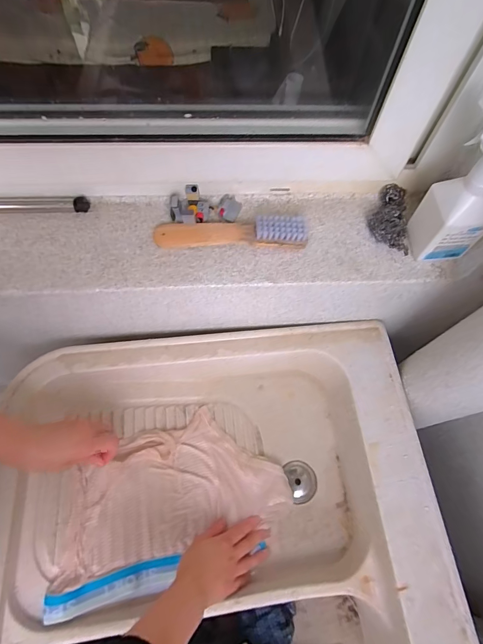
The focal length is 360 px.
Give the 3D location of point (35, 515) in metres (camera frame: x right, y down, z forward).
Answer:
(-0.277, 0.259, 0.510)

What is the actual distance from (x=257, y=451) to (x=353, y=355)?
22.9 centimetres

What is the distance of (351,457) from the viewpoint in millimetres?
624

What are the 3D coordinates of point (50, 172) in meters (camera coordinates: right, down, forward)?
(-0.236, -0.186, 0.446)

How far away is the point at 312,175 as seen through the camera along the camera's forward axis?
0.474m

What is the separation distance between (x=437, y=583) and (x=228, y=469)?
1.012 feet

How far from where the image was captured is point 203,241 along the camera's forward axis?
0.482m

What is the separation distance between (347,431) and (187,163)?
499mm

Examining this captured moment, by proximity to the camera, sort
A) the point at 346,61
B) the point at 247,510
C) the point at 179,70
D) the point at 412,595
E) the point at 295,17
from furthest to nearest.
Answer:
the point at 179,70 > the point at 295,17 > the point at 346,61 > the point at 247,510 > the point at 412,595

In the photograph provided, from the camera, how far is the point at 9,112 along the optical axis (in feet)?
1.374

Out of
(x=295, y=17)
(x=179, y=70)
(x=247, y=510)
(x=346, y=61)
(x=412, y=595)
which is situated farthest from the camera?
(x=179, y=70)

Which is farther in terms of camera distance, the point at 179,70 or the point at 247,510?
the point at 179,70

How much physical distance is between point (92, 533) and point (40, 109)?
550mm

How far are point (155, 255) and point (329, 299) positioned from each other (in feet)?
0.842

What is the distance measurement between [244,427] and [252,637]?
0.961 feet

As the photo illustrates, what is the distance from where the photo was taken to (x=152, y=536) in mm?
540

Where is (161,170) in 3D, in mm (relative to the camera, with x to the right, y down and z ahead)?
(-101, -194, 454)

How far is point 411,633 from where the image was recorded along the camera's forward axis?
445mm

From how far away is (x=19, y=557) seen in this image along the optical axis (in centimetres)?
49.0

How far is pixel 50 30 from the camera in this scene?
1.179 metres

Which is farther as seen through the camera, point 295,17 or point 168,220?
point 295,17

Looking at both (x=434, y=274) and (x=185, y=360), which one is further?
(x=185, y=360)

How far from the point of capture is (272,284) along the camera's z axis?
480 mm
